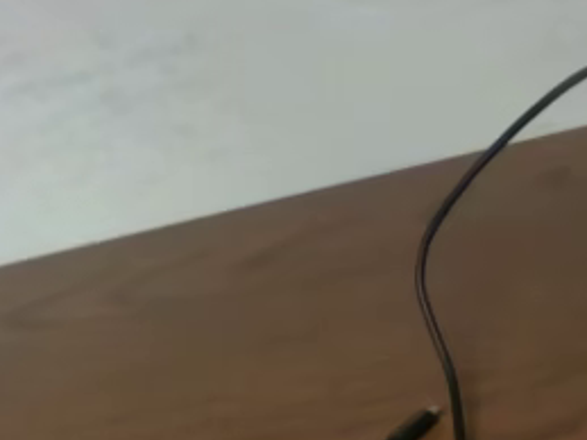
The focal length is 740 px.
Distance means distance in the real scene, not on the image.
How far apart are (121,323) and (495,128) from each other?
0.329m

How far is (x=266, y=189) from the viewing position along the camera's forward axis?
2.104 ft

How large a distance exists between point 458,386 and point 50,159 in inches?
16.64

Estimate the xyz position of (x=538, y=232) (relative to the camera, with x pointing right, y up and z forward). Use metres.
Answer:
(0.160, -0.008, 0.465)

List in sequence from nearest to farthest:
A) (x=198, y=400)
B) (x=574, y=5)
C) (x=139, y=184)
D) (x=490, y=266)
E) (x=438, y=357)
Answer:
1. (x=438, y=357)
2. (x=198, y=400)
3. (x=490, y=266)
4. (x=574, y=5)
5. (x=139, y=184)

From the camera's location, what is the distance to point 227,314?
0.492 meters

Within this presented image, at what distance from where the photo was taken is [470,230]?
49.5cm

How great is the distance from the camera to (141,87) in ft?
2.007

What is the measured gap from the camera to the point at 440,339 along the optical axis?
1.302 ft

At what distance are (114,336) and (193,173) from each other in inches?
7.01

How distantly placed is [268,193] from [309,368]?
0.254 metres

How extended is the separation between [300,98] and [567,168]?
0.217 meters

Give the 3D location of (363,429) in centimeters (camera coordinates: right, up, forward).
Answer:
(3.5, -10.3, 35.3)

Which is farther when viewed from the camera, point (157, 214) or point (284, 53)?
point (157, 214)

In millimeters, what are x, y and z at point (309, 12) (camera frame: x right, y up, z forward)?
(14, 155, 573)

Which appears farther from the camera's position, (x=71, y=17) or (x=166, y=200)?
(x=166, y=200)

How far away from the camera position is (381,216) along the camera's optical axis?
0.553 m

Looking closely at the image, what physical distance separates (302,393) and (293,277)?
0.128m

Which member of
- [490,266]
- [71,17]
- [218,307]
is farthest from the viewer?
[71,17]

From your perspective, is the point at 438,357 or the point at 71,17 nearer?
the point at 438,357

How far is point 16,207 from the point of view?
0.668m

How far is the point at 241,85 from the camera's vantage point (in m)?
0.603

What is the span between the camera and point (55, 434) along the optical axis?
433 mm
